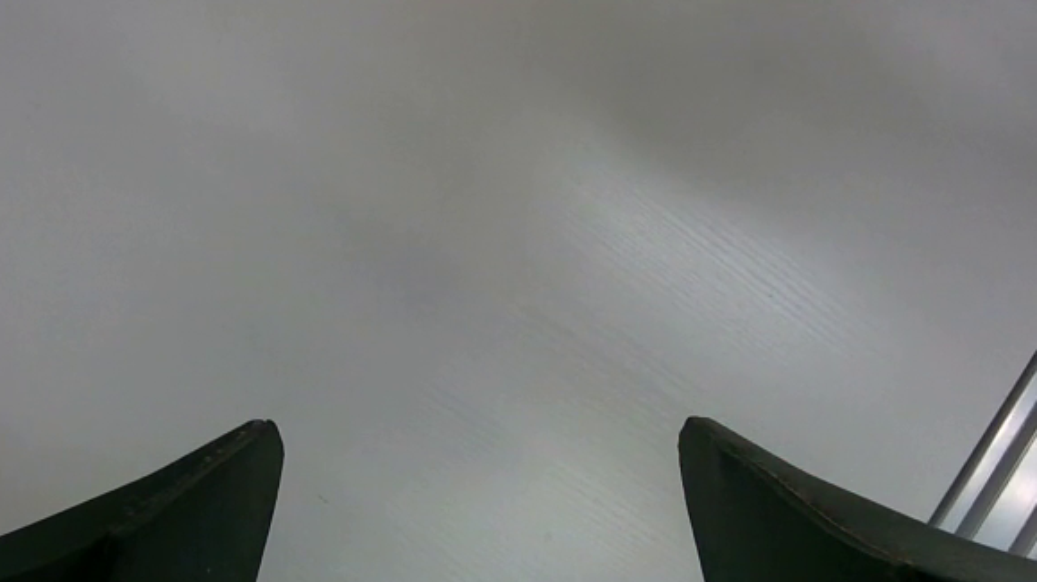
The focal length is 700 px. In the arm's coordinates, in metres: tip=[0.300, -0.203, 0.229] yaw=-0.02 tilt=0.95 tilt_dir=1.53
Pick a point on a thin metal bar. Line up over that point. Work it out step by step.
Thin metal bar: at (978, 480)
Going straight down, the gripper lands at: (472, 417)
Error right in the picture: about 0.275 m
Error up in the picture: about -0.037 m
Picture right, in the arm's axes = (cos(yaw), sin(yaw)) = (cos(-0.02), sin(-0.02)) = (1.000, -0.020)
Picture up, in the arm's axes = (-sin(yaw), cos(yaw)) = (0.020, 1.000)
Move = error right * picture right + error up * picture up = 0.275 * (1.000, -0.020) + (-0.037) * (0.020, 1.000) = (0.274, -0.042) m
Goal = tip + move = (0.300, -0.203) + (0.274, -0.042) = (0.574, -0.245) m
Length of the move = sqrt(0.274^2 + (-0.042)^2) = 0.277 m
Lined up already (within 0.02 m)? 0.277 >= 0.02, so no
